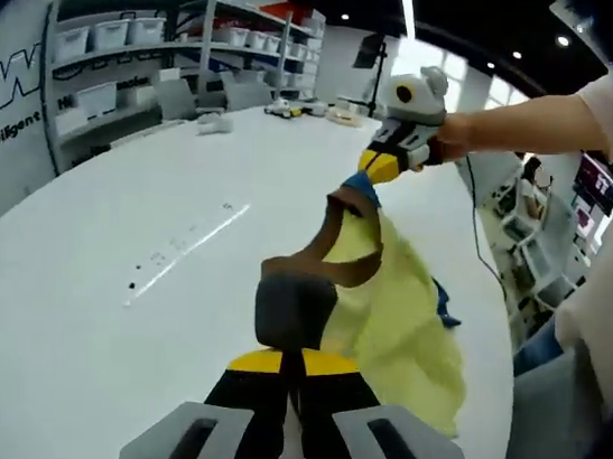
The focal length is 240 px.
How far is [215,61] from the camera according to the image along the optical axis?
8.078ft

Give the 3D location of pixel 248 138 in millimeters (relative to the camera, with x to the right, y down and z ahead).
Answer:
(-195, -316, 759)

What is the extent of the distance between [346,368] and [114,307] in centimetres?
29.1

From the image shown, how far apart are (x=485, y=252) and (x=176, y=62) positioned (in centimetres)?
313.7

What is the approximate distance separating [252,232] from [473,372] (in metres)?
0.413

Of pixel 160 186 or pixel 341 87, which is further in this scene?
pixel 341 87

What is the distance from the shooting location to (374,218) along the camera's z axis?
0.690ft

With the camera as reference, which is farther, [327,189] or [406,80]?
[327,189]

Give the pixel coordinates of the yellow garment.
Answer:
(403, 321)

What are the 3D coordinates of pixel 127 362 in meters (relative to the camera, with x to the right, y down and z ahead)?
(-0.191, 0.141, 0.171)

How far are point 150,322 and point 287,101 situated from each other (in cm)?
120.1

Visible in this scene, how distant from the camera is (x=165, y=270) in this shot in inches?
11.11

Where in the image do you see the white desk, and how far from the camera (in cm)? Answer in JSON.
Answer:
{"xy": [95, 277], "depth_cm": 23.6}

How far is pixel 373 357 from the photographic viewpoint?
0.711 ft

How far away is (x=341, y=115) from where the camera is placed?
132.0cm

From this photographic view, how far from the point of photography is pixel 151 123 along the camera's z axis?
161.5 centimetres

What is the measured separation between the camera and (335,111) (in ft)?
4.532

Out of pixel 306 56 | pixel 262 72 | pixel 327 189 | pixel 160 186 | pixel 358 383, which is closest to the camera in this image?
pixel 358 383

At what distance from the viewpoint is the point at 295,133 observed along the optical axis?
0.887 meters
